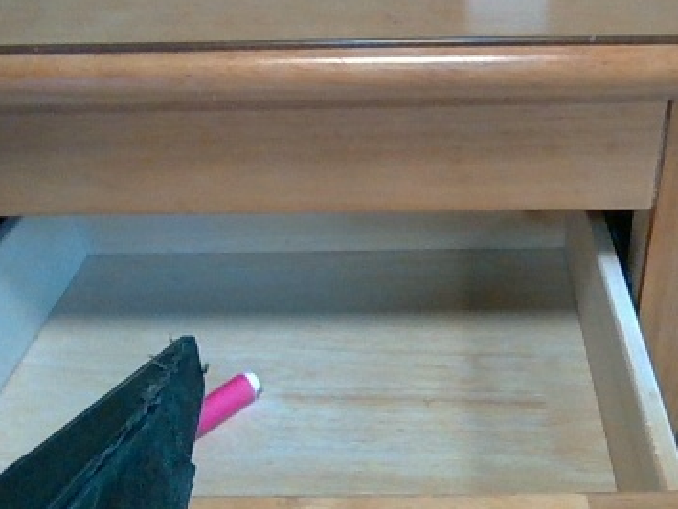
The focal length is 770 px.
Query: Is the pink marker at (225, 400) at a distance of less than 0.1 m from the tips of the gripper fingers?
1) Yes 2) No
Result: 2)
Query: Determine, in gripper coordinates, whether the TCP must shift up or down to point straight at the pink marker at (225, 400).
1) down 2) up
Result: 1)
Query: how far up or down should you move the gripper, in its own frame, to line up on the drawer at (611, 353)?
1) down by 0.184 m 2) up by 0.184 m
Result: 1)
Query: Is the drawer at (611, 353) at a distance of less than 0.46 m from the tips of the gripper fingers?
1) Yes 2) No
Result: 1)
